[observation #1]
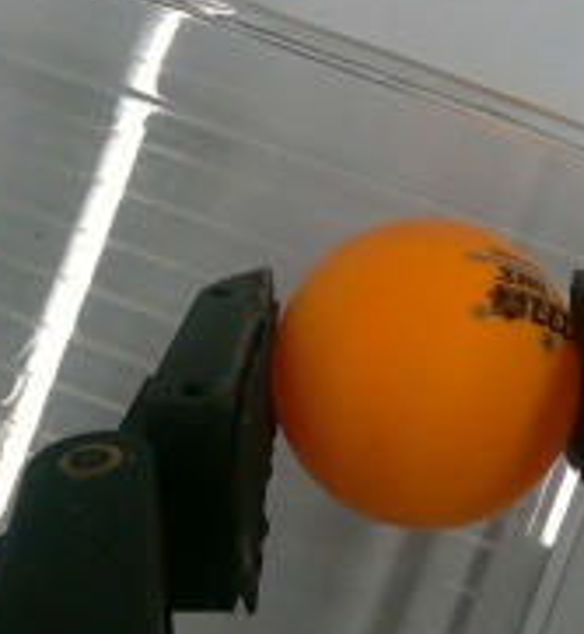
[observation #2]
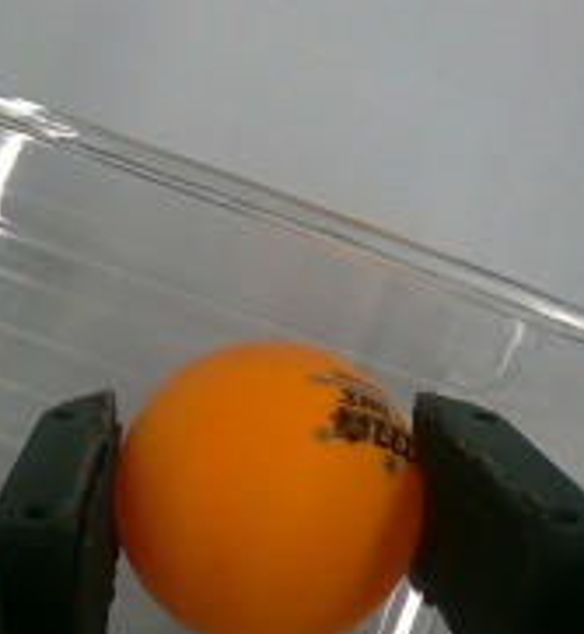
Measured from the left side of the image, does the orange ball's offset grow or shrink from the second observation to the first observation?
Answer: grow
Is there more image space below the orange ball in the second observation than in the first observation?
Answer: no
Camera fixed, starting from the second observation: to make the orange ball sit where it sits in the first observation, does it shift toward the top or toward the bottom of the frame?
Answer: toward the top
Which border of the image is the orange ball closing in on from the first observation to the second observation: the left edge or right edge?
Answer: left edge
